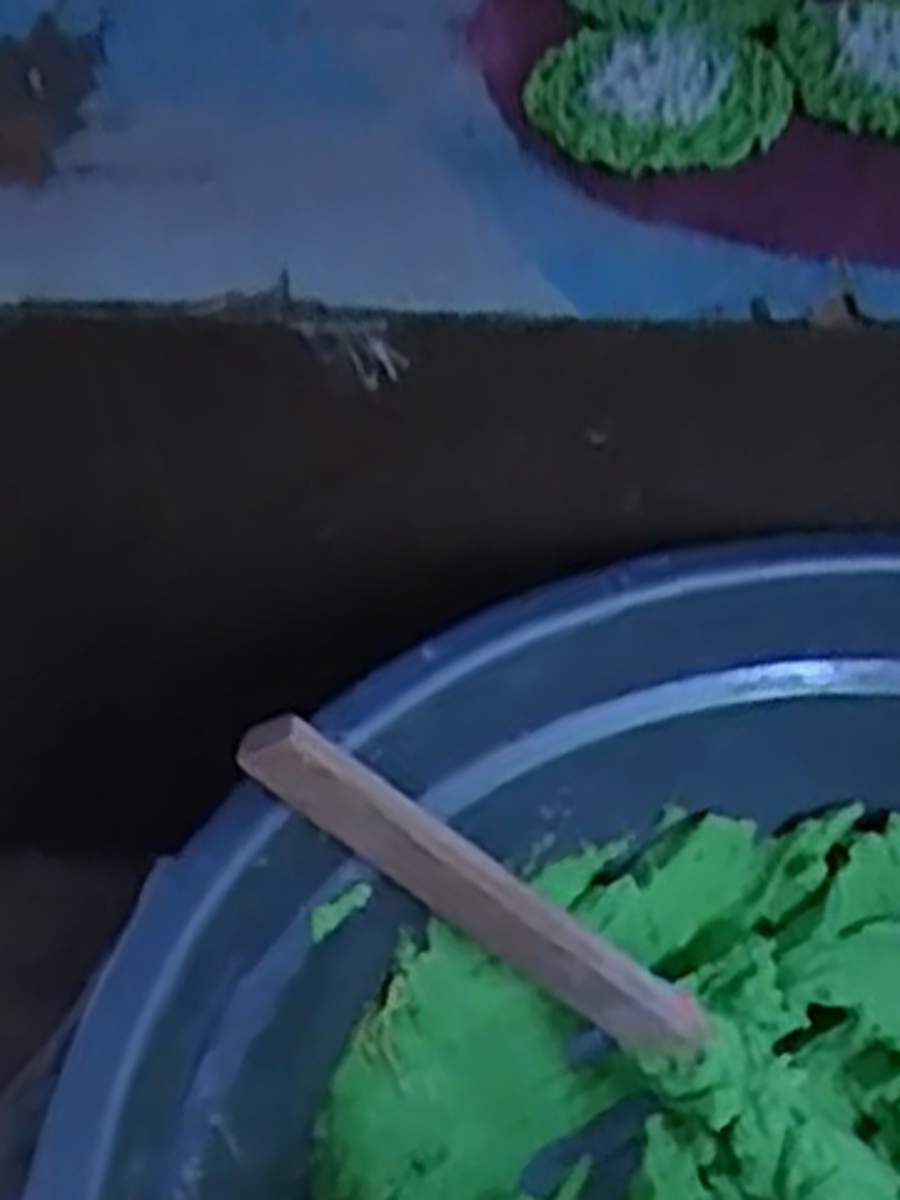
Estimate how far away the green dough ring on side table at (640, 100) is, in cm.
48.9
